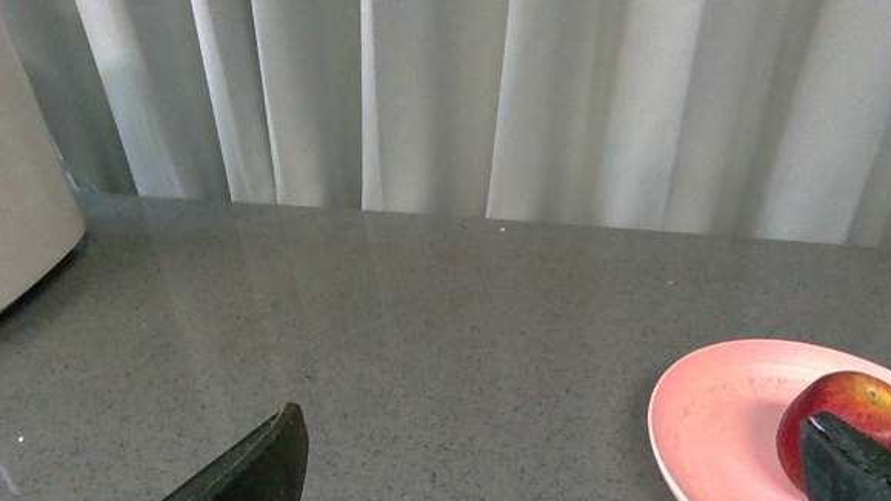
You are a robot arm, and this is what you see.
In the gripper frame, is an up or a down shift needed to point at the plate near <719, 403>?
Move down.
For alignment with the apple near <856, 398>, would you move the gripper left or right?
Right, that's it.
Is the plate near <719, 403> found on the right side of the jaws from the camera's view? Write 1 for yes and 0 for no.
1
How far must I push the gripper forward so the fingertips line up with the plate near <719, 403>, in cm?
28.5 centimeters forward.
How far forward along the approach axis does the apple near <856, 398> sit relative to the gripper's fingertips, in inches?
Approximately 8.1 inches.
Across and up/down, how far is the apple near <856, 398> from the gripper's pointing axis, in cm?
You'd move 20.8 centimeters right and 16.2 centimeters down.
